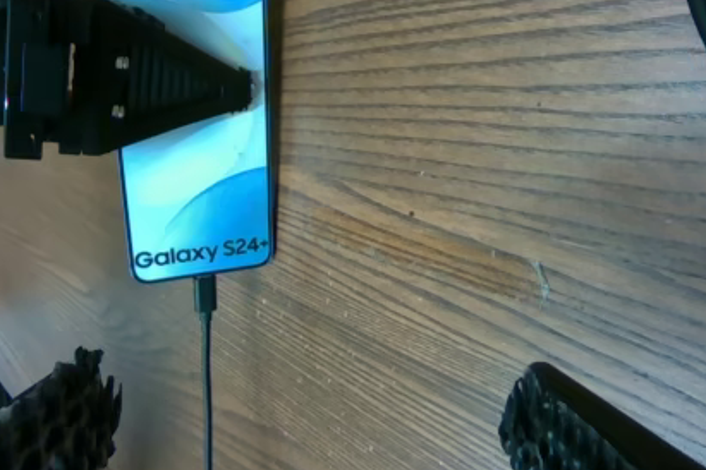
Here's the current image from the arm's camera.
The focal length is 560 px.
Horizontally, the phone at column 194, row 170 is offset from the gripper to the left.
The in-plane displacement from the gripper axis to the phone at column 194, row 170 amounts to 6.6 cm to the left and 3.9 cm down.
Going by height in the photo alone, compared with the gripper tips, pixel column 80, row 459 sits lower.
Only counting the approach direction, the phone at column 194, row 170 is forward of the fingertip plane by 18.6 cm.
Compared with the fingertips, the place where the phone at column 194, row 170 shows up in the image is higher.
